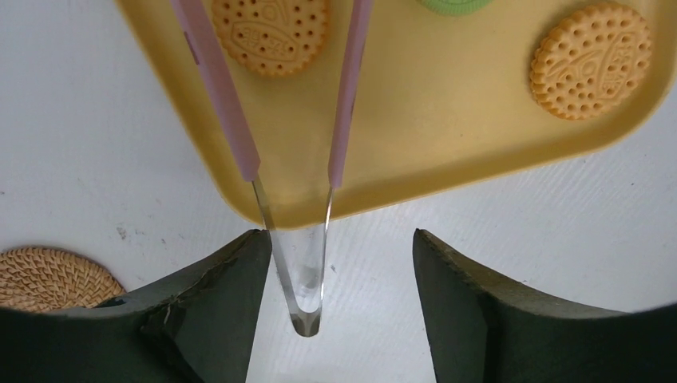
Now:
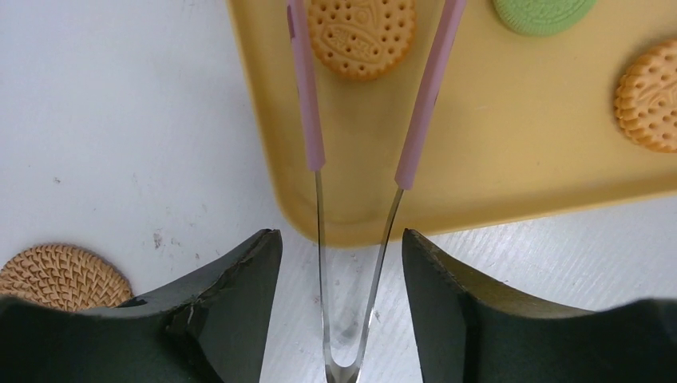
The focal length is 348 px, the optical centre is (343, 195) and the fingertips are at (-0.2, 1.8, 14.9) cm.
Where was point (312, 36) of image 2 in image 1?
[222, 38]
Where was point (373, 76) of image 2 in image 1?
[292, 75]
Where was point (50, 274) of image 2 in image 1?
[30, 273]
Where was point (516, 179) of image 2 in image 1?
[443, 150]
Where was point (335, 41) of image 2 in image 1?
[247, 42]
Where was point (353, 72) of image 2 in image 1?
[271, 72]
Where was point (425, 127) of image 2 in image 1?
[347, 130]
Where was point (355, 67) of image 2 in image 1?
[273, 67]
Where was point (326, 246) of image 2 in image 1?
[276, 228]
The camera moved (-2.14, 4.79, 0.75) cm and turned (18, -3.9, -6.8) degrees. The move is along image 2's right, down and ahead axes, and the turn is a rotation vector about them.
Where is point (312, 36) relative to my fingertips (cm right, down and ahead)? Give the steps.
Same point in image 1: (222, 38)
Lens distortion: small
Without the rotation = (222, 38) rotated by (-18, 3.9, 6.8) degrees = (268, 148)
Parallax in y = 148 - 36 = 112 px
Pixels from centre = 148 - 195 = -47 px
Depth = (focal length · move down - pixels from centre · move ahead) / parallax = (348 · 4.79 - (-47) · 0.75) / 112 = (1666.92 - (-35.25)) / 112 = 1702.17 / 112 = 15.2 cm
Right of the camera = (x - centre x) · depth / focal length = (312 - 343) · 15.2 / 348 = -1.4 cm
Down from the camera = (y - centre y) · depth / focal length = (36 - 195) · 15.2 / 348 = -6.9 cm
From the fingertips = (right, down, depth) - fingertips = (-1.4, -6.9, 15.2) - (-0.2, 1.8, 14.9) = (-1.2, -8.7, 0.3) cm
Between the fingers? no
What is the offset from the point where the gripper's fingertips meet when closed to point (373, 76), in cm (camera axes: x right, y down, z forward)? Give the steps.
Same point in image 1: (292, 75)
Lens distortion: small
Without the rotation = (292, 75) rotated by (-18, 3.9, 6.8) degrees = (326, 186)
Parallax in y = 186 - 76 = 110 px
Pixels from centre = 186 - 195 = -9 px
Depth = (focal length · move down - pixels from centre · move ahead) / parallax = (348 · 4.79 - (-9) · 0.75) / 110 = (1666.92 - (-6.75)) / 110 = 1673.67 / 110 = 15.2 cm
Right of the camera = (x - centre x) · depth / focal length = (373 - 343) · 15.2 / 348 = 1.3 cm
Down from the camera = (y - centre y) · depth / focal length = (76 - 195) · 15.2 / 348 = -5.2 cm
From the fingertips = (right, down, depth) - fingertips = (1.3, -5.2, 15.2) - (-0.2, 1.8, 14.9) = (1.5, -7.0, 0.3) cm
Between the fingers? no
